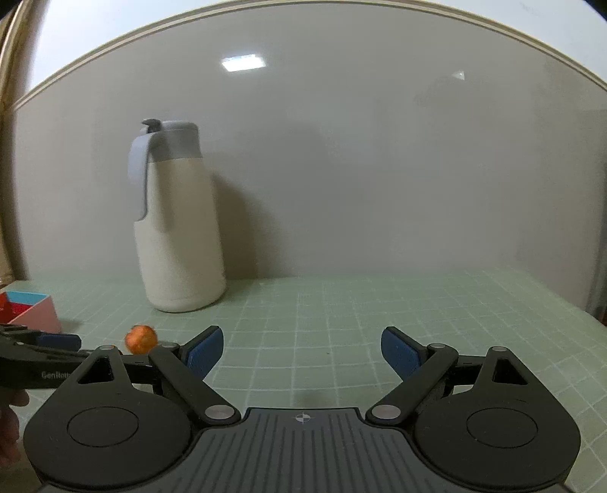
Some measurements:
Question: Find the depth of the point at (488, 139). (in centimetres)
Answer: 42.0 cm.

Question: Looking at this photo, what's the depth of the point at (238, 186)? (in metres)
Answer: 0.471 m or so.

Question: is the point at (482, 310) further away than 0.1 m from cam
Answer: Yes

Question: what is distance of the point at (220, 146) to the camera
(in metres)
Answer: Depth: 0.452 m.

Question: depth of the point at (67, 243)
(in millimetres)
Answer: Roughly 521 mm.

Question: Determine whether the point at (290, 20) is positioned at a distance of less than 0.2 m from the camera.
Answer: No

